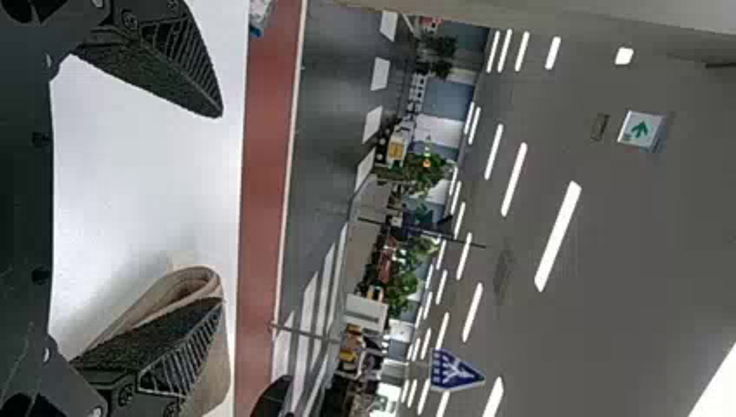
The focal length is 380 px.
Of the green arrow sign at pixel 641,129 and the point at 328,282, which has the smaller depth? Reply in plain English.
The green arrow sign at pixel 641,129, by the look of it.
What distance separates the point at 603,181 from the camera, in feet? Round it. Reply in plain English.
Maybe 11 feet.
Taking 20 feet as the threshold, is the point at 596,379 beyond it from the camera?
no
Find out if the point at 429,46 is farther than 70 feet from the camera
no
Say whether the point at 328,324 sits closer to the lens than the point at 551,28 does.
no
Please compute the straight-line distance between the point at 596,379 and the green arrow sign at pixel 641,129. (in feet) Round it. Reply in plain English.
Close to 6 feet.
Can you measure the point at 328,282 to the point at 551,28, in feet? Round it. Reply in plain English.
Best guess: 16 feet.
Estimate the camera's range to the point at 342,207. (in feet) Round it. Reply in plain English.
The depth is 20 feet.
